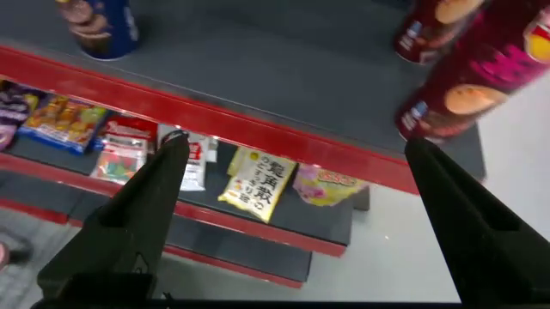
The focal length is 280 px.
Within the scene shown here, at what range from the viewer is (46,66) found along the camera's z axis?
0.314 m

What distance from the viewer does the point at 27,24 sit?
335 mm

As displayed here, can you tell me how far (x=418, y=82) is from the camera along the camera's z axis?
1.230 feet

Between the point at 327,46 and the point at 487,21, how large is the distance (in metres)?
0.197

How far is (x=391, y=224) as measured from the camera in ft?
4.274

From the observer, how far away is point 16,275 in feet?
3.590

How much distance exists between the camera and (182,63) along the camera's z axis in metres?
0.330

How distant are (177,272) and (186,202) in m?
0.577

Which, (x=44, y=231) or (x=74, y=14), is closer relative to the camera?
(x=74, y=14)

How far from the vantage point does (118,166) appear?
67.0 cm

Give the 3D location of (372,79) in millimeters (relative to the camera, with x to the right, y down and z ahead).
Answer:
(132, -99, 366)

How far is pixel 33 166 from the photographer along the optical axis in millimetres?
678

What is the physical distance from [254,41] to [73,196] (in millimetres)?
1080

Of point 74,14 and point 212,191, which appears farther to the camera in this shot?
point 212,191

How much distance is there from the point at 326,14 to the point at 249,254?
0.863 metres

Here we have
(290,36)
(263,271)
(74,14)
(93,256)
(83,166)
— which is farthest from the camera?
(263,271)

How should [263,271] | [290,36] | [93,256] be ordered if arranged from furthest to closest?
[263,271] > [290,36] > [93,256]

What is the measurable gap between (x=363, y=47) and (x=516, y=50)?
0.213 m

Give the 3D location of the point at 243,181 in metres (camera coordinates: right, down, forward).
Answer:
(-0.070, 0.066, 0.704)

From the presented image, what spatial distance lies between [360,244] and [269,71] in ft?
3.614

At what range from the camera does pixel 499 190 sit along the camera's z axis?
4.955ft

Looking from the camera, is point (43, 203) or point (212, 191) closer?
point (212, 191)

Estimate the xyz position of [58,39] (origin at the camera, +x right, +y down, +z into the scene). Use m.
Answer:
(-0.248, -0.135, 0.328)
